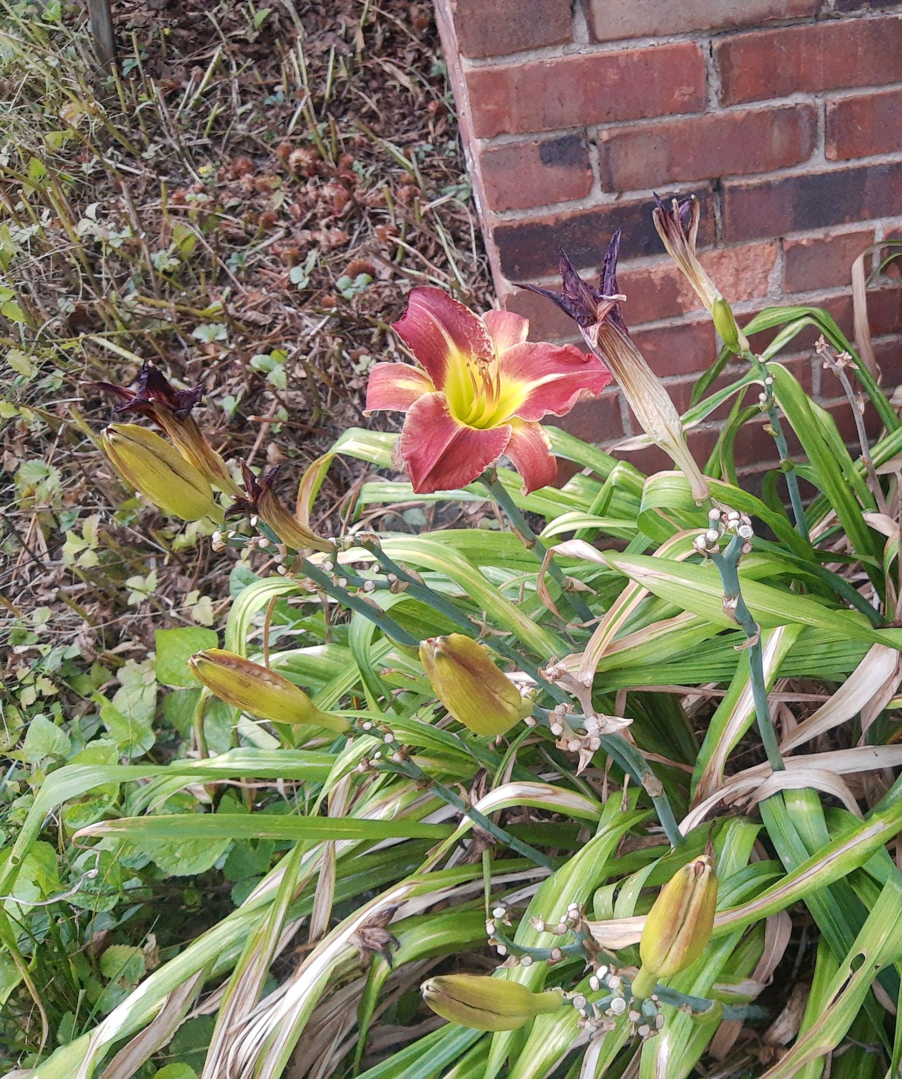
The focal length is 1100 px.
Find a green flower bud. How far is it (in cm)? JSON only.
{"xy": [259, 689], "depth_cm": 53.8}
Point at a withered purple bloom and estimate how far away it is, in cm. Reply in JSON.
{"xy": [625, 358], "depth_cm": 49.4}
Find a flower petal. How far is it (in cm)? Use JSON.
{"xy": [549, 377], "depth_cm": 55.0}
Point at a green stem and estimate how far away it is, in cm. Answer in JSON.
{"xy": [755, 647], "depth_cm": 53.2}
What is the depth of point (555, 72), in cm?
83.9
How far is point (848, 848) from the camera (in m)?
0.584
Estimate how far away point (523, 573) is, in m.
0.807
